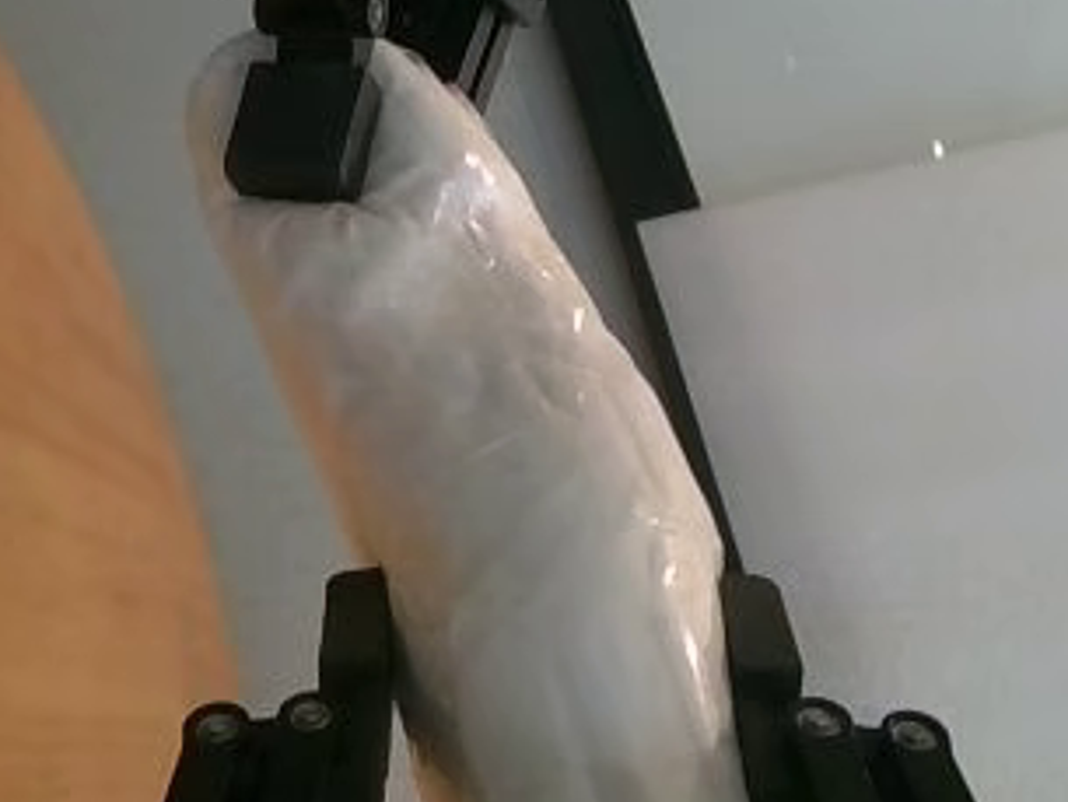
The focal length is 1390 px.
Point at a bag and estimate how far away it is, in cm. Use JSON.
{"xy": [484, 425], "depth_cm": 16.5}
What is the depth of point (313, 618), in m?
0.717
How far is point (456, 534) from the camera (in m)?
0.159
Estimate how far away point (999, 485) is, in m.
0.689
